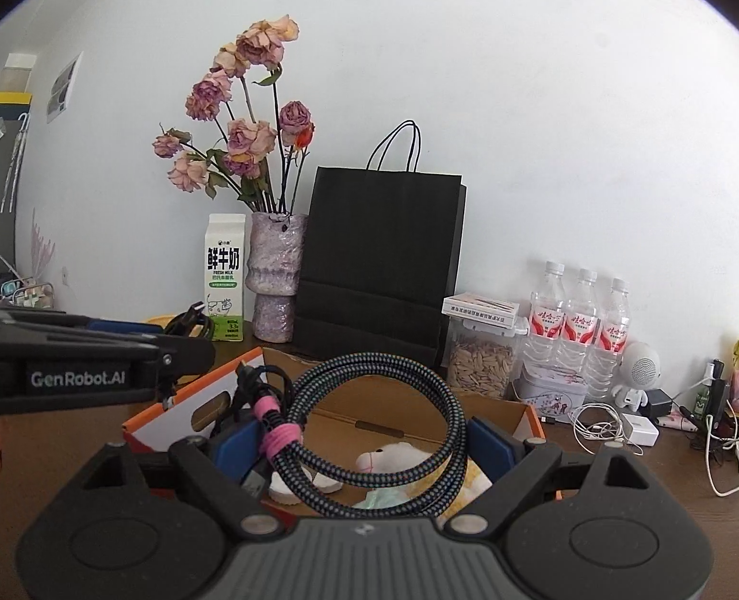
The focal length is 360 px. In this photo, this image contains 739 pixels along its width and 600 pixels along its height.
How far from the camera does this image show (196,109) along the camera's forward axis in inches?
21.15

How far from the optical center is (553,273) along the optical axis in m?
0.536

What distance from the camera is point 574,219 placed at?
533mm

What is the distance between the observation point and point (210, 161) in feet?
1.869

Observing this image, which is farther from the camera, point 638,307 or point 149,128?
point 149,128

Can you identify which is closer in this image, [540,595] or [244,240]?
[540,595]

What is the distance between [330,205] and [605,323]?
19.60 inches

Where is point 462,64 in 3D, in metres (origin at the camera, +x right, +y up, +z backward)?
(0.174, 0.454, -0.555)

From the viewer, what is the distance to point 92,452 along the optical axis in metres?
0.259

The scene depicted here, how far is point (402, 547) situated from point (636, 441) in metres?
0.546

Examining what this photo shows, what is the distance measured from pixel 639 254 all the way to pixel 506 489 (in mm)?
635

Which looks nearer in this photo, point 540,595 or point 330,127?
point 540,595

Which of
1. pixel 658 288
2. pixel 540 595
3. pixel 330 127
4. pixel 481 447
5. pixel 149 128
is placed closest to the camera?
pixel 540 595

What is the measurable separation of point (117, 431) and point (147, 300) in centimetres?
76.0

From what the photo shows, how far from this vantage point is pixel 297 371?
41.6 centimetres

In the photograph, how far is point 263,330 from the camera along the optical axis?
653 mm

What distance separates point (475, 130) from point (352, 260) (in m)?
0.326

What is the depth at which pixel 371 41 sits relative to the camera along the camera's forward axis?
605 mm

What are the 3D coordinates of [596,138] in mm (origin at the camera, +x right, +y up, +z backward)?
(401, 299, -494)

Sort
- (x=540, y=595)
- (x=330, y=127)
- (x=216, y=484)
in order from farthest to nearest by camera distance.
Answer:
(x=330, y=127), (x=216, y=484), (x=540, y=595)

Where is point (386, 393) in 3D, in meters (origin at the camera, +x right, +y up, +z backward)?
(0.019, -0.104, -0.390)

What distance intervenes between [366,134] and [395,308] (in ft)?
1.152

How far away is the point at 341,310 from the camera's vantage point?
1.932 ft
